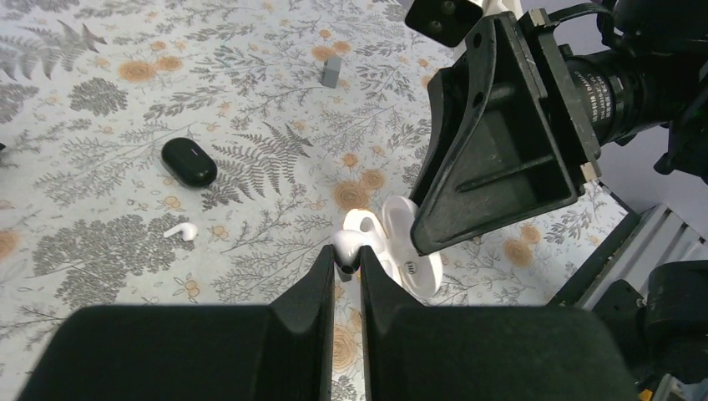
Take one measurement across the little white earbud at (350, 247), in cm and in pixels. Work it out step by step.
Actual size: about 1.7 cm
Edge pixels: (347, 230), (355, 272)
Size in the image = sqrt((355 - 347)^2 + (272 - 230)^2) = 43 px
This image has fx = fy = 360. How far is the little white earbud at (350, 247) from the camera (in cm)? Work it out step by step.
Depth = focal length * actual size / size in the image = 360 * 1.7 / 43 = 14.2 cm
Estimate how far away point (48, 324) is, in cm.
28.7
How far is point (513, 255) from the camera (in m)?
0.446
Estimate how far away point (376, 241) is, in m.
0.174
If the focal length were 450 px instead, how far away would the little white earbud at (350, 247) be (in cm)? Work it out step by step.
Depth = focal length * actual size / size in the image = 450 * 1.7 / 43 = 17.8 cm
